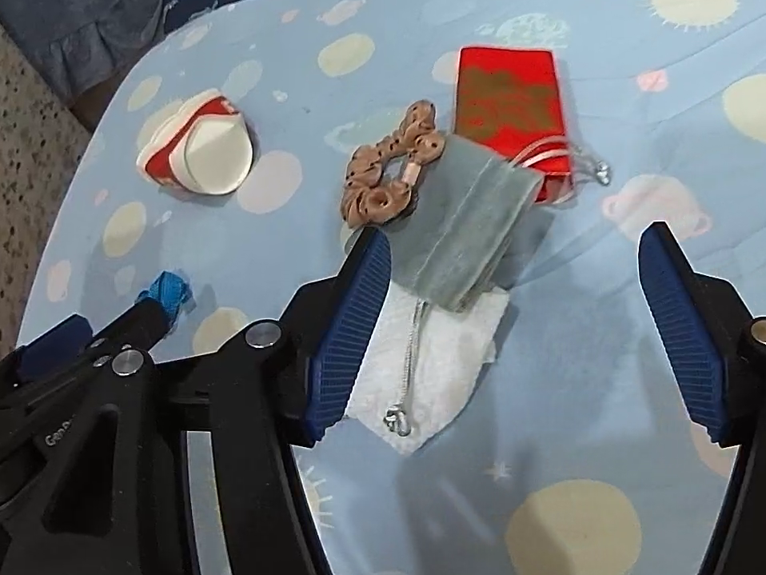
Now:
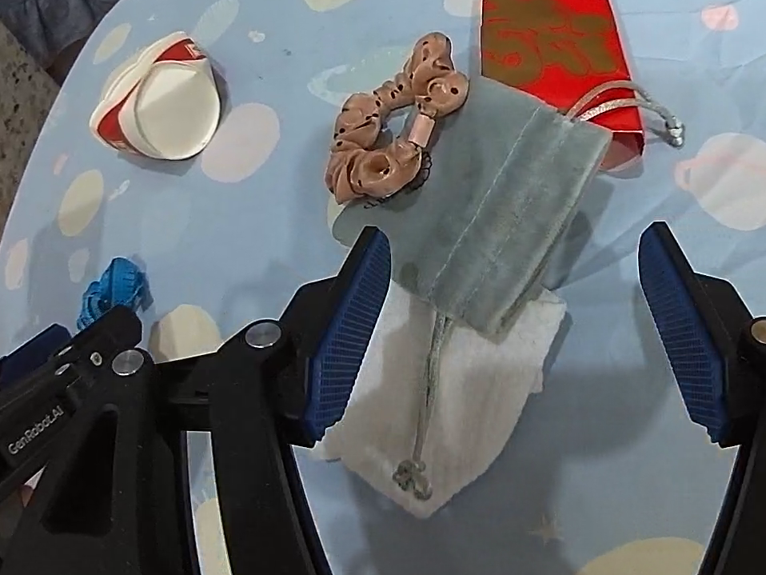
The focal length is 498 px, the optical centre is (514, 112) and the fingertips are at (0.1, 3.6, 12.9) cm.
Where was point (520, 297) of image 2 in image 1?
[474, 286]
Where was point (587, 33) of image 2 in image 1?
[535, 101]
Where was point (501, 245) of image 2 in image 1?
[462, 252]
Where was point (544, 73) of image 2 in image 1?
[499, 132]
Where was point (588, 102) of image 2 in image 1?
[529, 153]
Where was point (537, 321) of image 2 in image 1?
[488, 306]
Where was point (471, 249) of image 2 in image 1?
[441, 255]
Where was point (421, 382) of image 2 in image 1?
[406, 349]
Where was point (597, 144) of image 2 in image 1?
[530, 183]
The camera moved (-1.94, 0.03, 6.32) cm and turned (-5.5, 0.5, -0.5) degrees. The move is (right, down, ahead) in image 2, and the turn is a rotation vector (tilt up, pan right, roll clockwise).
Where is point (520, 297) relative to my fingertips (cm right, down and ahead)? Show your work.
Match in image 1: (474, 286)
Lens distortion: small
Without the rotation = (474, 286) rotated by (5.5, -0.5, 0.5) degrees = (470, 234)
Shift in y = 234 - 297 = -63 px
Pixels from centre = 234 - 112 = 122 px
Depth = (focal length * move down - pixels from centre * move ahead) / shift = (498 * 0.03 - 122 * 6.32) / (-63) = (14.94 - 771.04) / (-63) = -756.1 / (-63) = 12.0 cm
Right of the camera ≈ 0.2 cm
Down from the camera ≈ 4.7 cm
From the fingertips = (right, down, depth) - fingertips = (0.2, 4.7, 12.0) - (0.1, 3.6, 12.9) = (0.1, 1.1, -0.9) cm
Between the fingers? yes
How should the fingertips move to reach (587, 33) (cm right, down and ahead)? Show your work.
Match in image 1: (535, 101)
Lens distortion: small
Without the rotation = (535, 101) rotated by (5.5, -0.5, 0.5) degrees = (531, 53)
Shift in x = 531 - 587 = -56 px
Pixels from centre = 531 - 514 = 17 px
Depth = (focal length * move right - pixels from centre * move ahead) / shift = (498 * (-1.94) - 17 * 6.32) / (-56) = (-966.12 - 107.44) / (-56) = -1073.56 / (-56) = 19.2 cm
Right of the camera = (x - centre x) * depth / focal length = (587 - 514) * 19.2 / 498 = 2.8 cm
Down from the camera = (y - centre y) * depth / focal length = (33 - 112) * 19.2 / 498 = -3.0 cm
From the fingertips = (right, down, depth) - fingertips = (2.8, -3.0, 19.2) - (0.1, 3.6, 12.9) = (2.7, -6.6, 6.3) cm
Between the fingers? no
